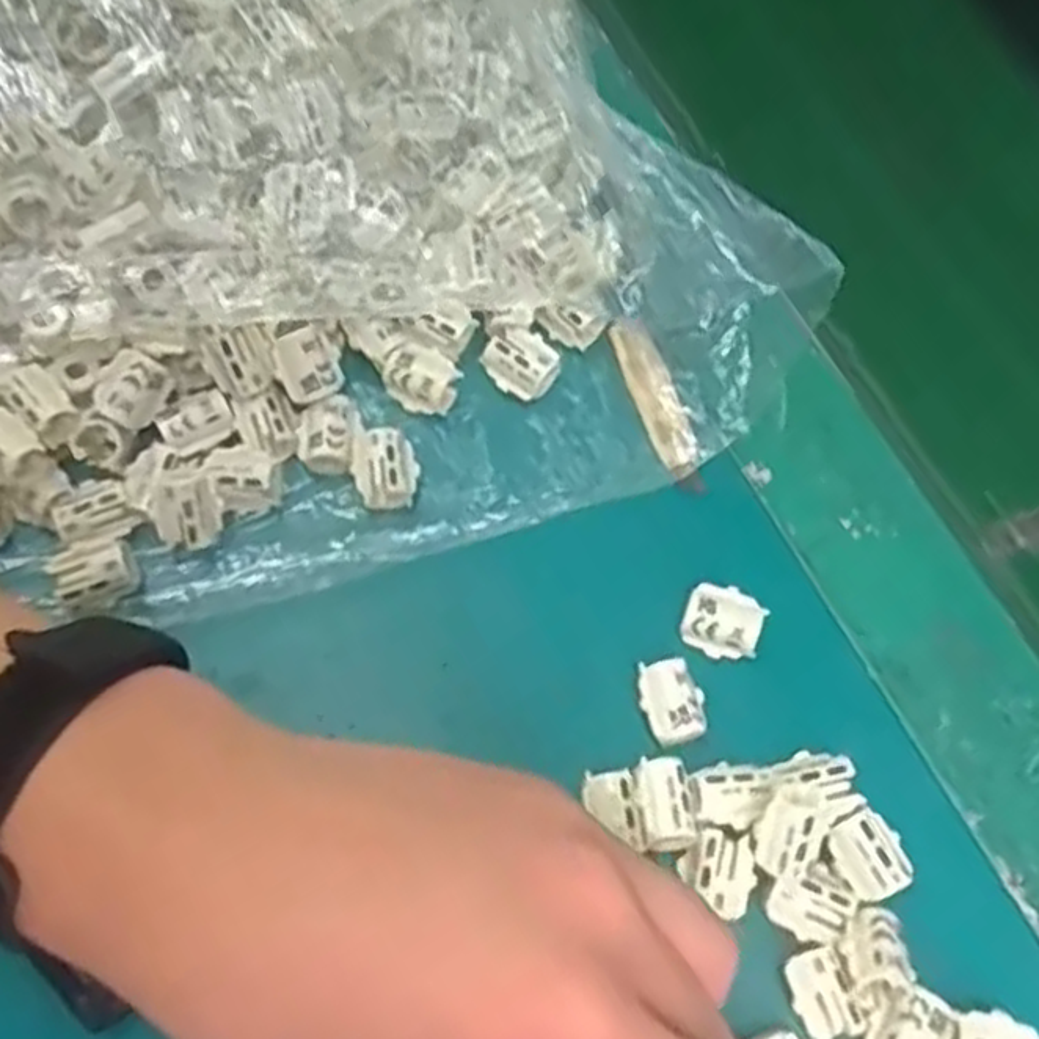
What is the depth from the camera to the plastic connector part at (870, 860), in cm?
28.8
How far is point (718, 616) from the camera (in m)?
0.305
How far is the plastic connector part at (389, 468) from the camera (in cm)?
32.5
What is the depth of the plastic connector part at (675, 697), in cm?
30.3
